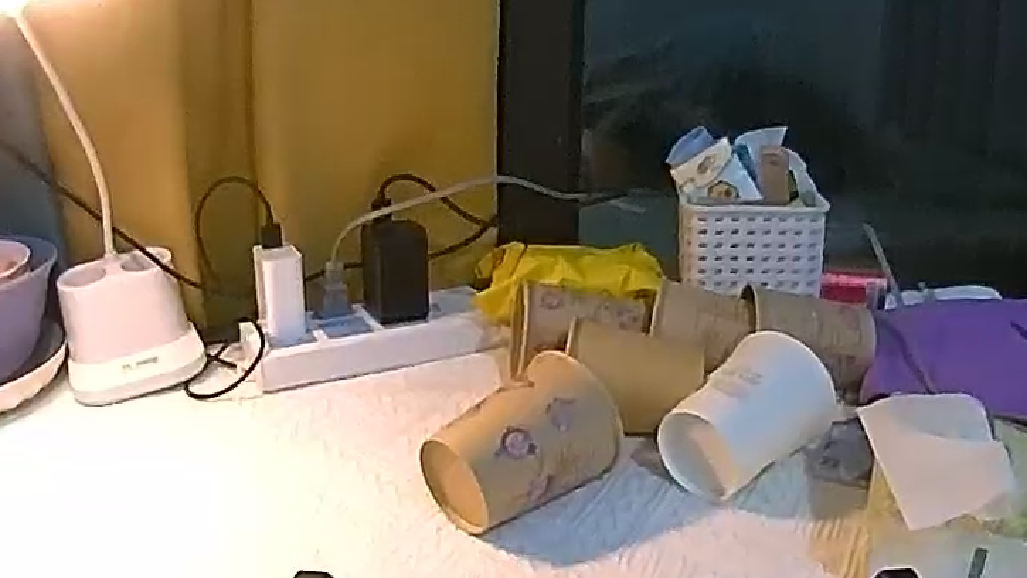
To be at the power strip, must the tissue box at x=972, y=513 go farther from the camera or closer to it?
[1] farther
[2] closer
-> 1
To reach the power strip, does the tissue box at x=972, y=513 need to go left or right, judging by the image?
[1] left
[2] right
-> 1
For reaching the tissue box at x=972, y=513, does the power strip go up or down in the picture?
[1] up
[2] down
-> 2
To reach the white cup, does the tissue box at x=972, y=513 need to go left or right, judging by the image?
[1] left
[2] right
-> 1
